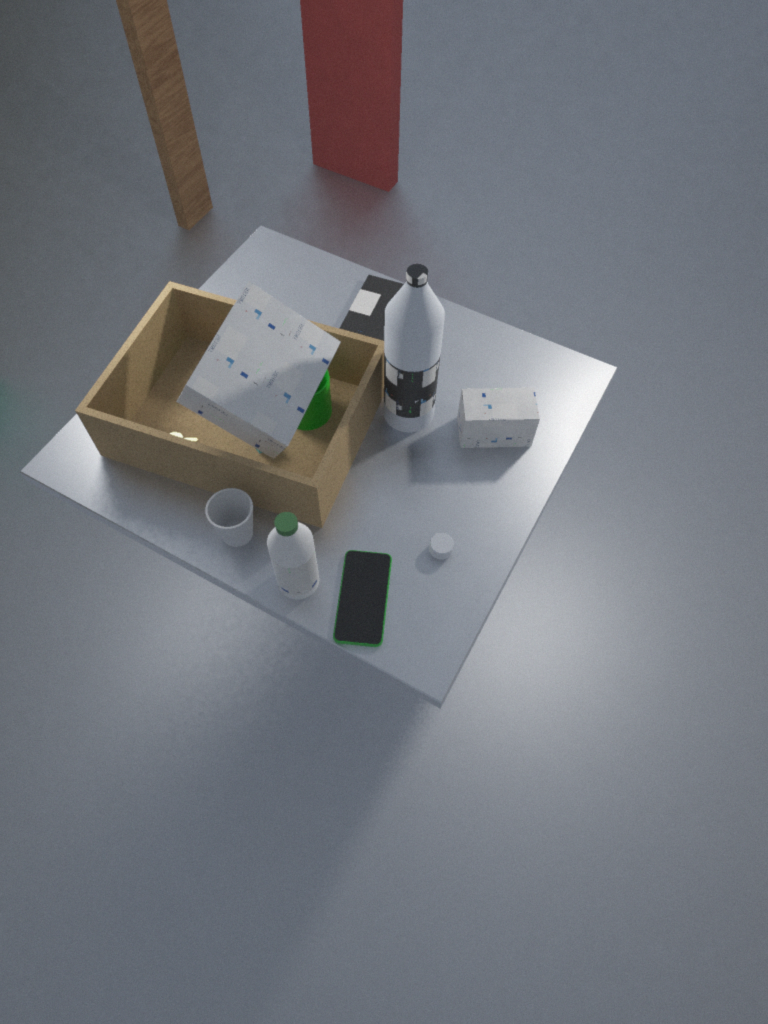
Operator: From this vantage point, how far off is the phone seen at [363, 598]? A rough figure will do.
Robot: approximately 108 cm
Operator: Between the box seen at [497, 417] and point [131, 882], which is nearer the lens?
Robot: the box seen at [497, 417]
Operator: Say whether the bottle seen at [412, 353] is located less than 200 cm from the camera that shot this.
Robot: yes
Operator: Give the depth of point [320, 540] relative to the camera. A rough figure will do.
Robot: approximately 114 cm
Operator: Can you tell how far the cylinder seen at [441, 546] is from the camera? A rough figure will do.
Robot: approximately 112 cm
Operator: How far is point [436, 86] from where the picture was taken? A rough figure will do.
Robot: approximately 310 cm
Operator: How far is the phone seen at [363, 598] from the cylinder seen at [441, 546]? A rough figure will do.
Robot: approximately 14 cm
